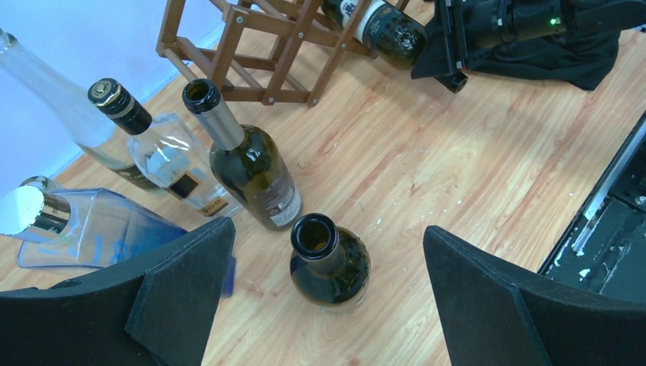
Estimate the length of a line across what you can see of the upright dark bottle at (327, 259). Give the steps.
Actual span ≈ 7.2 cm
Edges: (291, 259), (369, 261)
Apparent span = √((369 − 291)² + (261 − 259)²) = 78 px
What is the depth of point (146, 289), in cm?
8.1
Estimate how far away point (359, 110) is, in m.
0.581
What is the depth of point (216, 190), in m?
0.444
